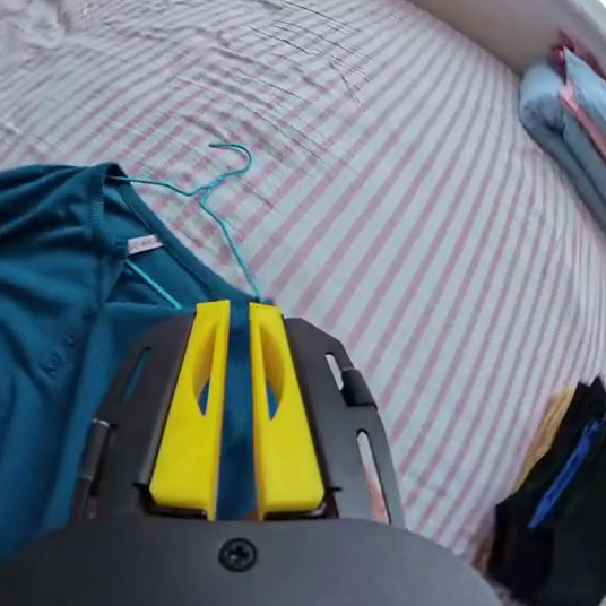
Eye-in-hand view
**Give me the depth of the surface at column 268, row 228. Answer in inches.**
Somewhere near 16.5 inches.

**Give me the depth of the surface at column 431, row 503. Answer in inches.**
Somewhere near 15.1 inches.

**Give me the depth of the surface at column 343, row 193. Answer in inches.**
Somewhere near 18.4 inches.

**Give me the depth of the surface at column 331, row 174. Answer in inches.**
Somewhere near 18.6 inches.

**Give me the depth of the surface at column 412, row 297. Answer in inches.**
Somewhere near 17.9 inches.

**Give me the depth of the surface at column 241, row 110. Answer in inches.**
Somewhere near 18.1 inches.

